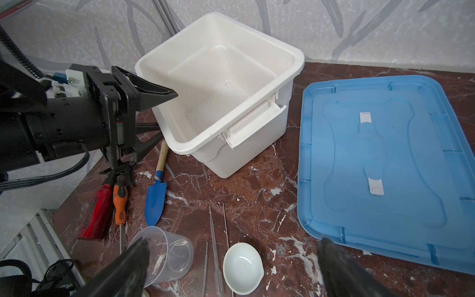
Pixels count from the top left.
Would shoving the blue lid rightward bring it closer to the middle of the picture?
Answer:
no
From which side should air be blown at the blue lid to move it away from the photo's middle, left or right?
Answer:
left
